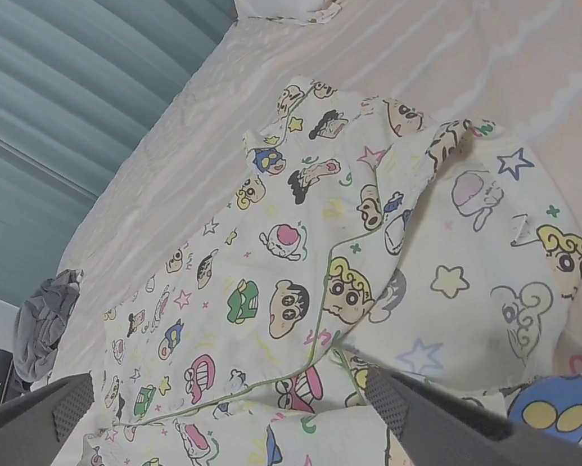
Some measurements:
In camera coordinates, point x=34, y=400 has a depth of 1.9 inches.
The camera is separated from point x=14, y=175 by 48.7 inches.
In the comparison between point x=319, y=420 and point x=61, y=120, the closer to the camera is point x=319, y=420.
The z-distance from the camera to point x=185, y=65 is 51.0 inches.
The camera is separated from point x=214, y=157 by 19.9 inches.
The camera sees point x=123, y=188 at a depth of 37.8 inches.
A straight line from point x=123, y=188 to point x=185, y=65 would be 30.8 inches long.
